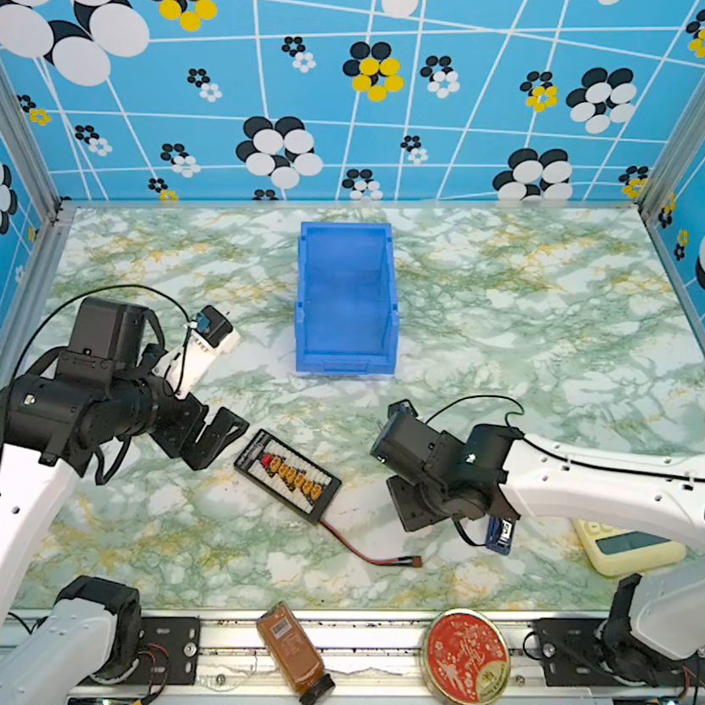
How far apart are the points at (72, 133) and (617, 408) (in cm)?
102.8
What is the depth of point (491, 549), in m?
0.823
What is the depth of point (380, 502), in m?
0.871
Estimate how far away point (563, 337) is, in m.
1.031
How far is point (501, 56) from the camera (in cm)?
102.7
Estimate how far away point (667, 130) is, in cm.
113.6
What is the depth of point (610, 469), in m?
0.518
